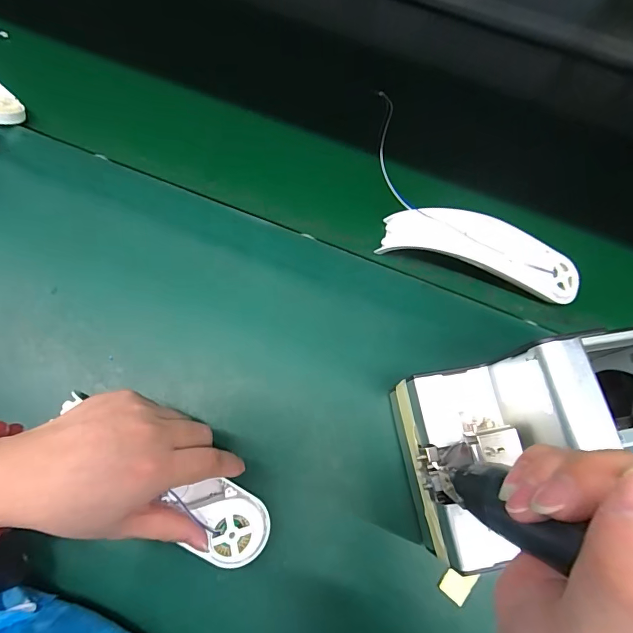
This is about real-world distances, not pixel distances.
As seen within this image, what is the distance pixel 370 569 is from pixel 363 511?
0.043 metres

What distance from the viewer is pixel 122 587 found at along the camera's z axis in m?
0.300

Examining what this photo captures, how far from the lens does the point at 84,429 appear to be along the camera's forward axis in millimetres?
251

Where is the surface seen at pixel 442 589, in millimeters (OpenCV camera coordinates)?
(98, 212, 303)

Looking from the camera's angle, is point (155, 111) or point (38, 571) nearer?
point (38, 571)

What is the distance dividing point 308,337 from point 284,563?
0.612 ft

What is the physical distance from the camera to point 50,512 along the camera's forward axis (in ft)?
0.748

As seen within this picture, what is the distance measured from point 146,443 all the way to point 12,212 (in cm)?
31.2

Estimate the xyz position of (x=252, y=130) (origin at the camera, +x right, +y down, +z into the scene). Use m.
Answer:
(-0.075, -0.218, 0.457)

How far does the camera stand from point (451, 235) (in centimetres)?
38.1

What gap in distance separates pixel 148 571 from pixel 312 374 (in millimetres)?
201

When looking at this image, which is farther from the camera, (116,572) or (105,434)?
(116,572)

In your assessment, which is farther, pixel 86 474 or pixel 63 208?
pixel 63 208

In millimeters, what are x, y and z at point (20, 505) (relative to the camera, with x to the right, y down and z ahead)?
(-171, 109, 226)

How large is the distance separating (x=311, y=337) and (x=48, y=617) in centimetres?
27.3

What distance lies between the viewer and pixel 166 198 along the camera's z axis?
405mm

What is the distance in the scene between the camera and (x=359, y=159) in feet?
1.457

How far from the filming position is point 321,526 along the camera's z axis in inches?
12.42

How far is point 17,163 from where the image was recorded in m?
0.411

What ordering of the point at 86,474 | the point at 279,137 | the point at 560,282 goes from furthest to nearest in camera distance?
the point at 279,137 > the point at 560,282 > the point at 86,474

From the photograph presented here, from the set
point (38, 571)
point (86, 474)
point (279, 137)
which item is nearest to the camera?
point (86, 474)

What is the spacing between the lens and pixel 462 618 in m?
0.297

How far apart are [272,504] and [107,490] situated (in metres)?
0.131
